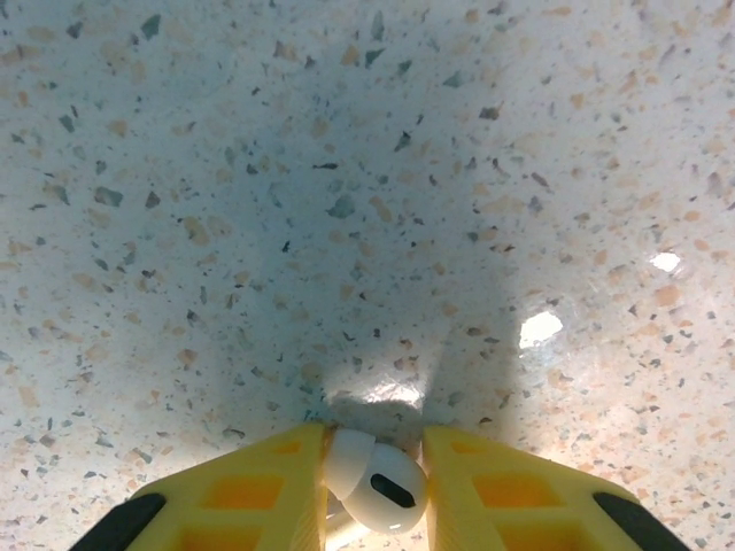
farther one between the spot at pixel (679, 219) and the spot at pixel (72, 426) - The spot at pixel (72, 426)
the spot at pixel (62, 208) z-depth - 3.0 in
the spot at pixel (395, 229) depth from viewpoint - 3.0 in
the spot at pixel (605, 266)-the spot at pixel (69, 480) closer to camera - The spot at pixel (605, 266)
lens-to-spot at pixel (534, 312) distance - 3.2 in
d(the spot at pixel (679, 219), the spot at pixel (72, 426)) - 4.9 in
